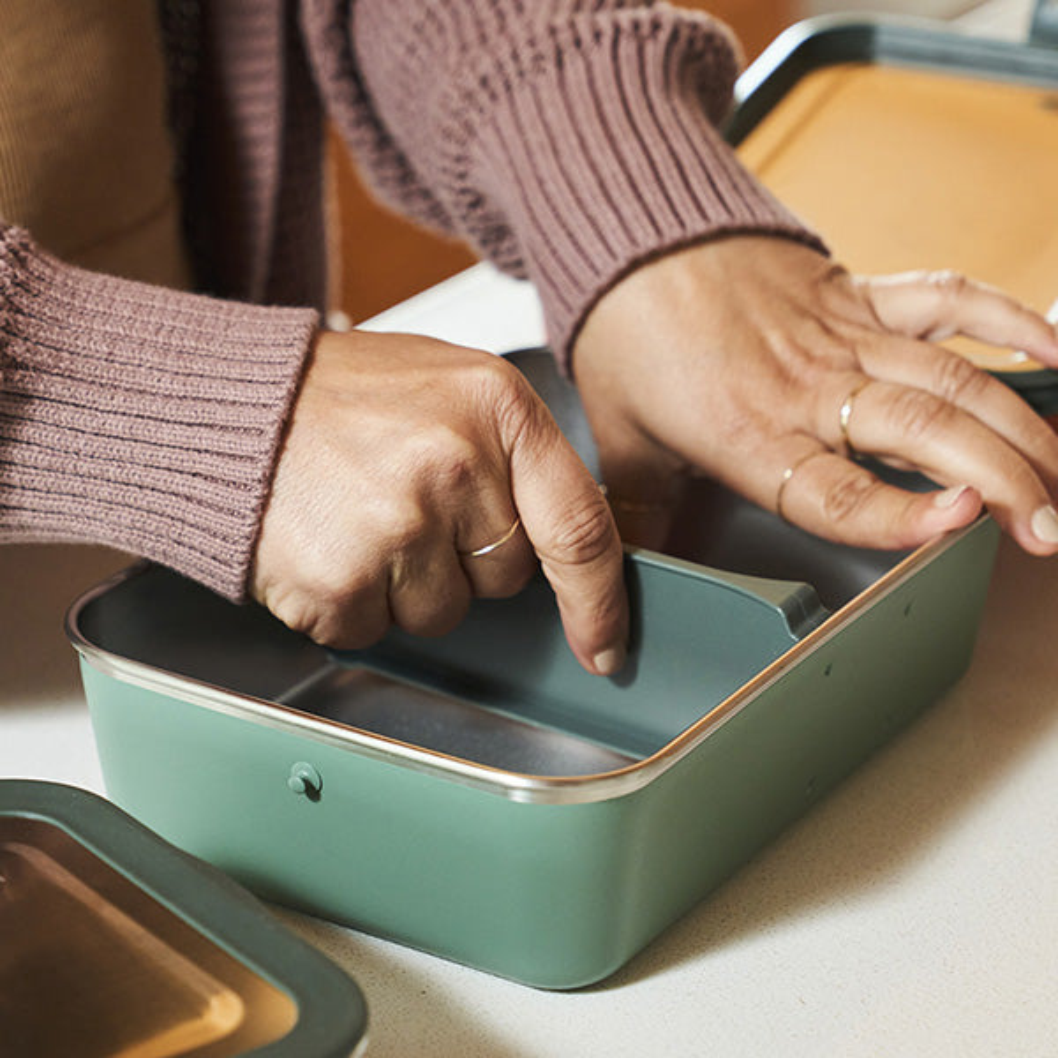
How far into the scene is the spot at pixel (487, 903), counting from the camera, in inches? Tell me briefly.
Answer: From where the picture was taken, the spot at pixel (487, 903) is about 17.4 in away.
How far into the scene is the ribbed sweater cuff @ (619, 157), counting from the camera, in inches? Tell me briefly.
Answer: From where the picture was taken, the ribbed sweater cuff @ (619, 157) is about 24.0 in away.
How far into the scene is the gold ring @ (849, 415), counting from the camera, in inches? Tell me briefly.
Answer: From where the picture was taken, the gold ring @ (849, 415) is about 22.4 in away.
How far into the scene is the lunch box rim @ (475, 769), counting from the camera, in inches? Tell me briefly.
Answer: From where the picture was taken, the lunch box rim @ (475, 769) is about 16.8 in away.
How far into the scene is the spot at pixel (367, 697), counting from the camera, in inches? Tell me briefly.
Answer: From where the picture was taken, the spot at pixel (367, 697) is about 21.6 in away.
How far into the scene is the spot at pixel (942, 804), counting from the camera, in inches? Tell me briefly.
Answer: From where the picture was taken, the spot at pixel (942, 804) is about 19.9 in away.
